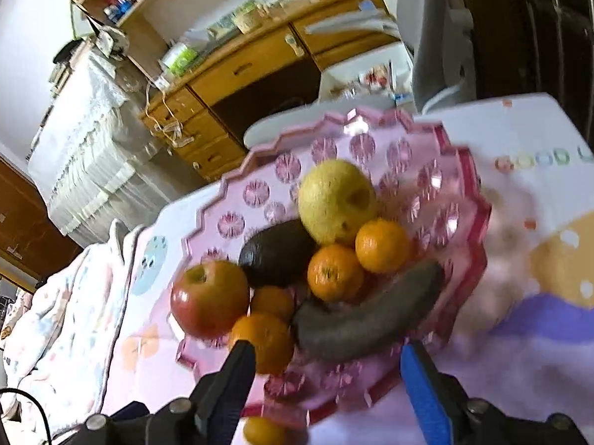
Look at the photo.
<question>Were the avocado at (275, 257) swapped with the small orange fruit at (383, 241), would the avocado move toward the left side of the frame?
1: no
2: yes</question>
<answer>1</answer>
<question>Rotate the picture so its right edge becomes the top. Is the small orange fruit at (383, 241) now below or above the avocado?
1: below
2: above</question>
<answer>2</answer>
